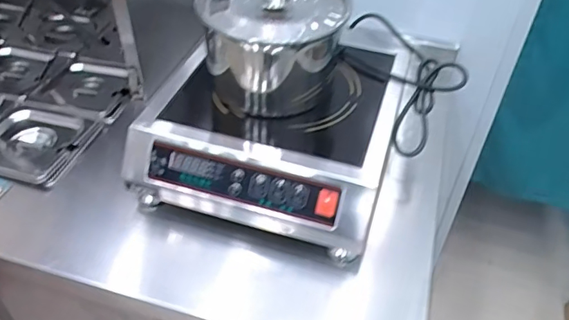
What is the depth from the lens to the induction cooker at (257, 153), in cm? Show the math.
Opposite edges: (128, 126), (377, 195)
True size across the view ≈ 41.2 cm
Size in pixels = sqrt((377 - 128)^2 + (195 - 126)^2) = 258 px
Focal length ≈ 500 px
Distance from the camera = focal length * true size / size in pixels = 500 * 41.2 / 258 = 79.8 cm
